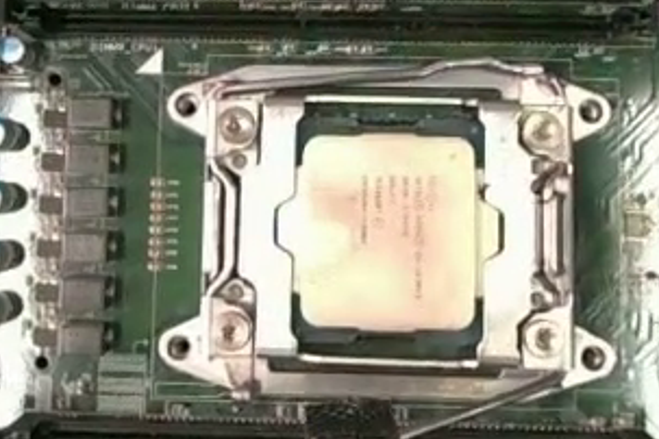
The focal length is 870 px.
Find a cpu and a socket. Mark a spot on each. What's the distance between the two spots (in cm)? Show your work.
Cpu: at (388, 231), depth ~ 19.1 cm
Socket: at (225, 227), depth ~ 19.6 cm
Difference in the image plane ~ 3.6 cm
Depth difference = 19.6 - 19.1 = 0.5 cm
Distance = sqrt(difference in the image plane**2 + depth difference**2) = sqrt(3.6**2 + 0.5**2) = 3.6 cm
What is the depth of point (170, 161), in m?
0.203
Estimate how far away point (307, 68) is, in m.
0.202
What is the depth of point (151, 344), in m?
0.198
